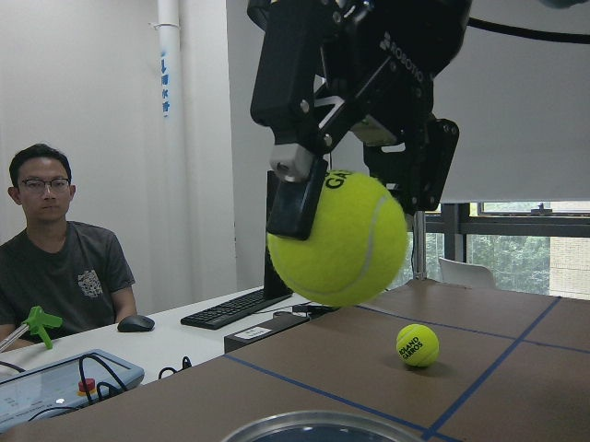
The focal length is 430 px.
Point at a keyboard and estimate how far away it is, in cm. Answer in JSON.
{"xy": [224, 313], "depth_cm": 134.4}
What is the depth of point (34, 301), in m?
1.391
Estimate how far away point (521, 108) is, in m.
2.367
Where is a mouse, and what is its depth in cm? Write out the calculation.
Location: (135, 322)
Edges: (118, 324), (154, 322)
Size in pixels = √((154 - 118)² + (324 - 322)²) = 36 px
True size ≈ 10.1 cm
Distance from the camera = focal length × true size / size in pixels = 430 × 10.1 / 36 = 120.6 cm
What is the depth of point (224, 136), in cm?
239.8
